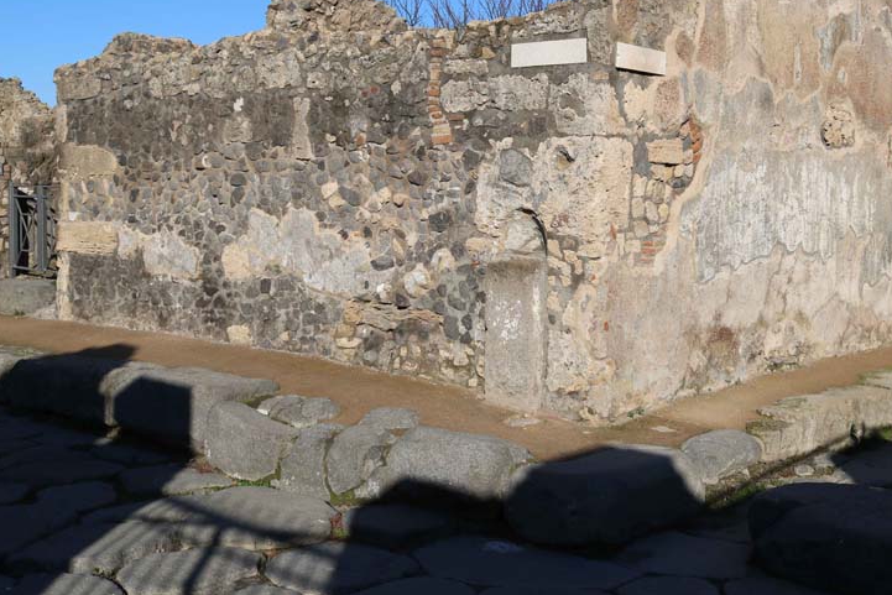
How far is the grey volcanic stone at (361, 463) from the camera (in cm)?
429.3
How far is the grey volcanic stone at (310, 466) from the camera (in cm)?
442.2
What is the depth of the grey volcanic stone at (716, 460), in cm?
433.6
